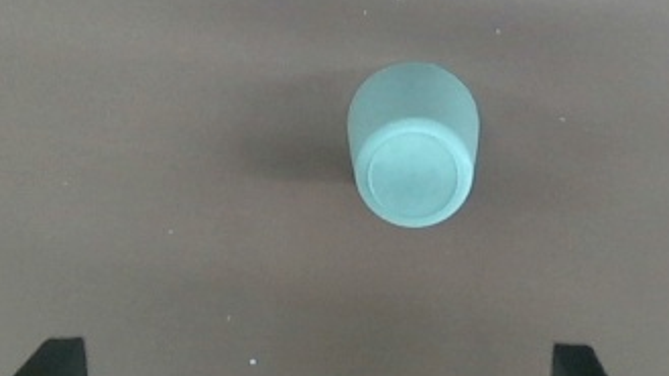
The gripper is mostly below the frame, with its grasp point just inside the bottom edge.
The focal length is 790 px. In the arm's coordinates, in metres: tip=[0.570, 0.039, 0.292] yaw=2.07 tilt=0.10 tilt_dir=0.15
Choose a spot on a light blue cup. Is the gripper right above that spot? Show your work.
Light blue cup: at (411, 118)
Going straight down, the gripper lands at: (373, 72)
Gap right in the image ≈ 0.021 m
Gap up in the image ≈ -0.008 m
Image right, in the arm's axes = (cos(yaw), sin(yaw)) = (cos(2.07), sin(2.07)) = (-0.479, 0.878)
Image up, in the arm's axes = (-sin(yaw), cos(yaw)) = (-0.878, -0.479)
Move = gap right * image right + gap up * image up = 0.021 * (-0.479, 0.878) + (-0.008) * (-0.878, -0.479) = (-0.003, 0.022) m
Target = tip + move = (0.570, 0.039) + (-0.003, 0.022) = (0.567, 0.061) m
Length of the move = sqrt((-0.003)^2 + 0.022^2) = 0.022 m
Lined up (within 0.02 m)? 0.022 >= 0.02, so no
